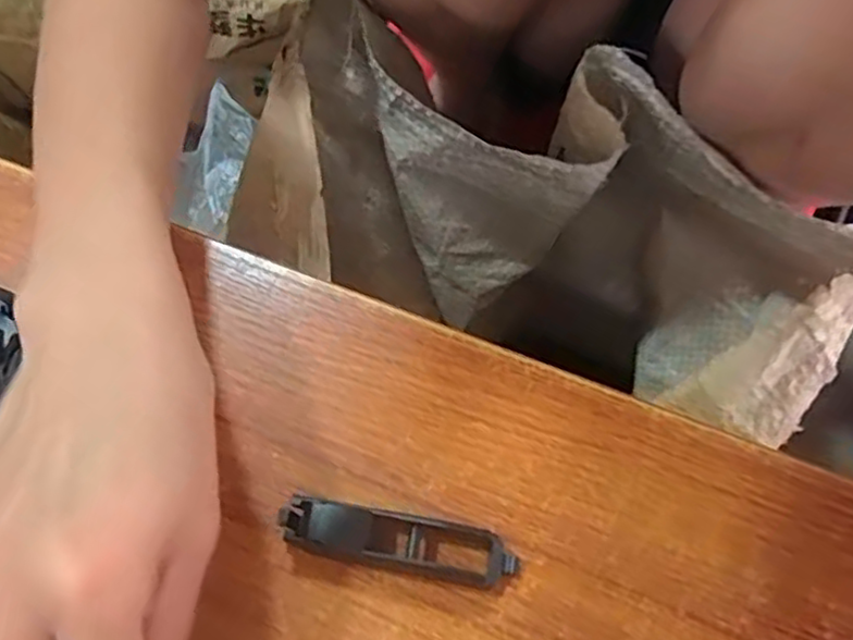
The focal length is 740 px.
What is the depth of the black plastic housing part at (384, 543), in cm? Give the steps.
Edge pixels: (278, 517), (519, 567)
Real size: about 8.2 cm
Size in pixels = sqrt((519 - 278)^2 + (567 - 517)^2) = 246 px
Distance = focal length * real size / size in pixels = 740 * 8.2 / 246 = 24.7 cm
